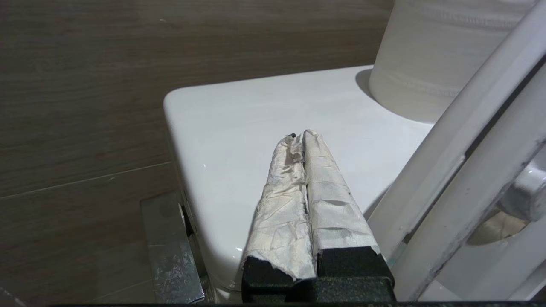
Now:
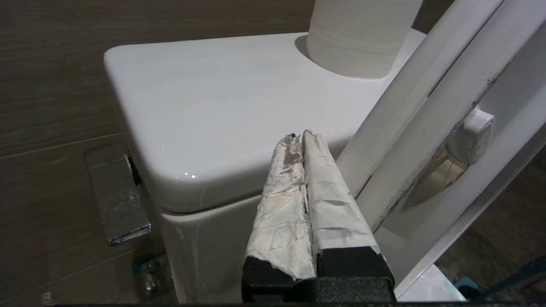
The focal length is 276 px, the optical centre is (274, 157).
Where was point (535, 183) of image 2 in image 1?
out of view
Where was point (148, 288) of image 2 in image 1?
out of view
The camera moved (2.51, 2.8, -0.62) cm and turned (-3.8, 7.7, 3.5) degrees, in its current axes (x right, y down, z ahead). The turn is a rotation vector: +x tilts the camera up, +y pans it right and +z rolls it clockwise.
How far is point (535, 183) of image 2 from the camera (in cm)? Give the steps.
Same point in image 1: out of view, so can't triangulate
Depth by eye ≈ 107.4 cm
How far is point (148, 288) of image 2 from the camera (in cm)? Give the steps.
Same point in image 1: out of view, so can't triangulate
Depth by eye ≈ 59.0 cm
